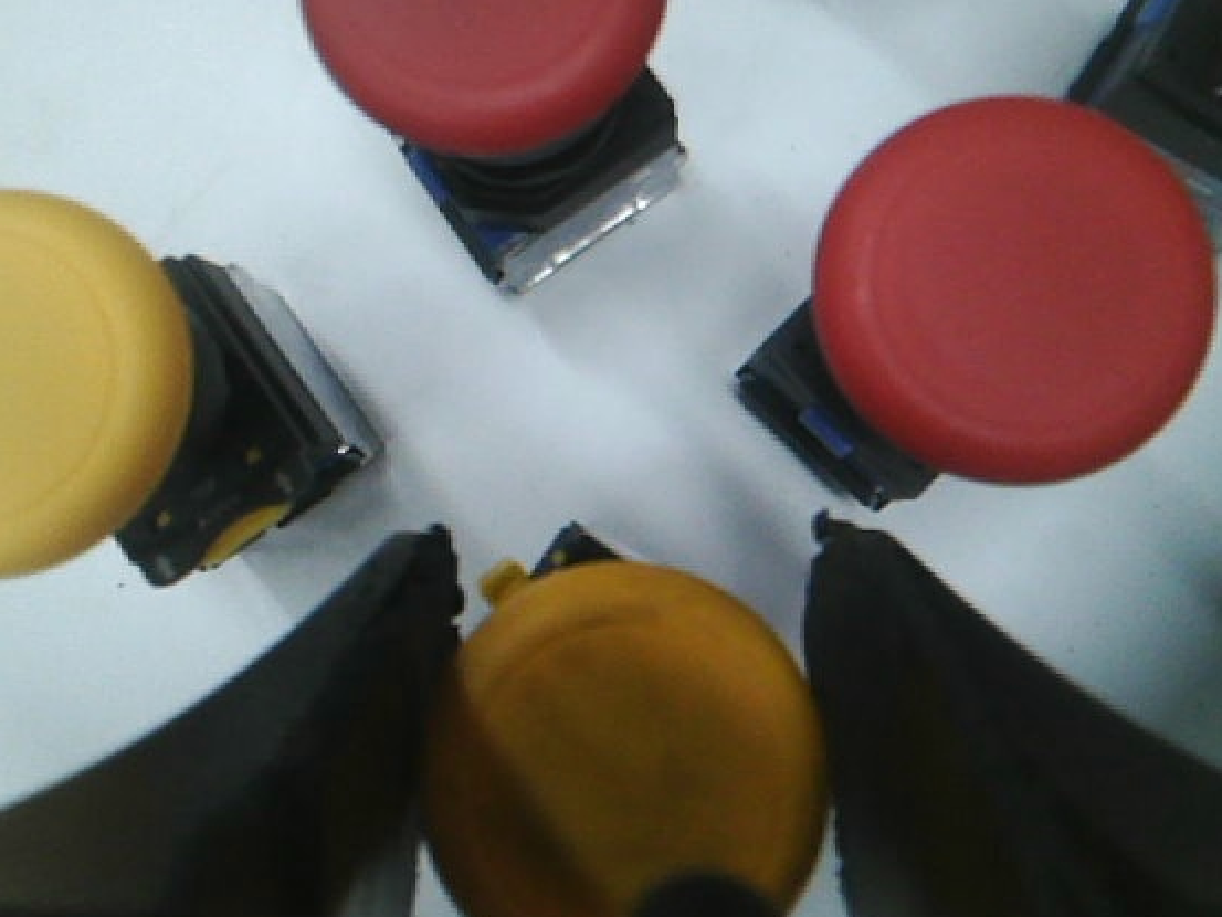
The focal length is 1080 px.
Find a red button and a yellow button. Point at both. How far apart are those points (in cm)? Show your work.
Red button: pixel (1017, 268), depth ~ 10.4 cm
Yellow button: pixel (60, 370), depth ~ 10.4 cm
Offset in the image plane ~ 9.2 cm
Depth offset = 10.4 - 10.4 = 0.0 cm
Total distance = sqrt(offset in the image plane**2 + depth offset**2) = sqrt(9.2**2 + 0.0**2) = 9.2 cm
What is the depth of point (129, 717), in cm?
17.3
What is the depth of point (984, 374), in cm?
10.3
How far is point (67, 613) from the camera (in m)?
0.17
